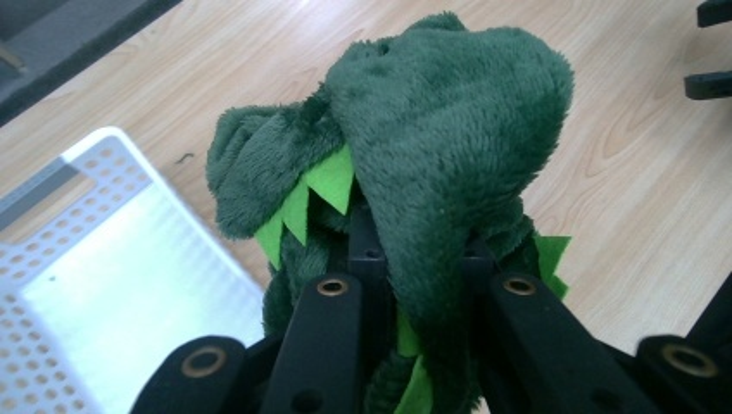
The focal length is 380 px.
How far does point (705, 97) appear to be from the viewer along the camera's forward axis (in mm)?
316

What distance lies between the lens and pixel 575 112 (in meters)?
0.365

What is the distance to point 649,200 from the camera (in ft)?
1.094

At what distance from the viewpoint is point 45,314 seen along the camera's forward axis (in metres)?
0.318

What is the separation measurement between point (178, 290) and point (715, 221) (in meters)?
0.471

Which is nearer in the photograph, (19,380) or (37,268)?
(19,380)

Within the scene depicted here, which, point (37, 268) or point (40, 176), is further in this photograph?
point (37, 268)

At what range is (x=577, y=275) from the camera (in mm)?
315

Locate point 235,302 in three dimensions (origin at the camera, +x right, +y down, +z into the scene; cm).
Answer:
(-11.1, 8.1, 31.7)

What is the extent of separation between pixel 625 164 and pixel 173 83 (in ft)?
1.501

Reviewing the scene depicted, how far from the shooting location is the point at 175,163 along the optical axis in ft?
1.195

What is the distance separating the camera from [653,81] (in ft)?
1.224

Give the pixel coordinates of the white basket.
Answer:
(95,163)

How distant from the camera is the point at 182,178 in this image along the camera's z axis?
359mm

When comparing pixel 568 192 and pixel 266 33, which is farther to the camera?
pixel 266 33

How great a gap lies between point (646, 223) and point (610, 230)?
0.109ft

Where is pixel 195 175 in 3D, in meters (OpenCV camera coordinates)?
(-0.164, -0.031, 0.359)

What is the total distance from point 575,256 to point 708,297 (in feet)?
0.351

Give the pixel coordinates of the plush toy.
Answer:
(432, 130)
